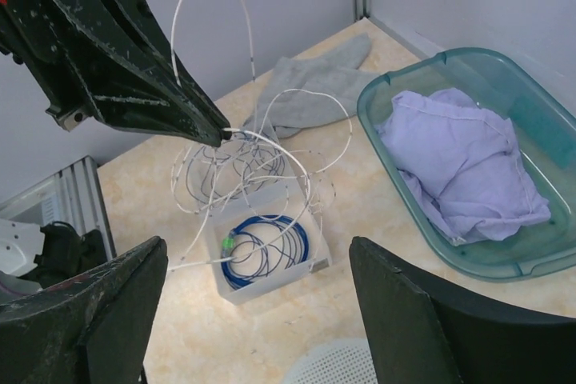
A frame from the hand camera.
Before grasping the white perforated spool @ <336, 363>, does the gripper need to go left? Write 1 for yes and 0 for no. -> 0
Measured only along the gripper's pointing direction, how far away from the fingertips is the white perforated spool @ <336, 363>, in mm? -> 29 mm
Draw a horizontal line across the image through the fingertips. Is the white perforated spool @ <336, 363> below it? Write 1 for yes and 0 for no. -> 1
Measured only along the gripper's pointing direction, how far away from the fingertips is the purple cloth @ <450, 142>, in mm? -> 285 mm
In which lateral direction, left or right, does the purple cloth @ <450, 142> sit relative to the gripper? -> right
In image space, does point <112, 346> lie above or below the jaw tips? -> below
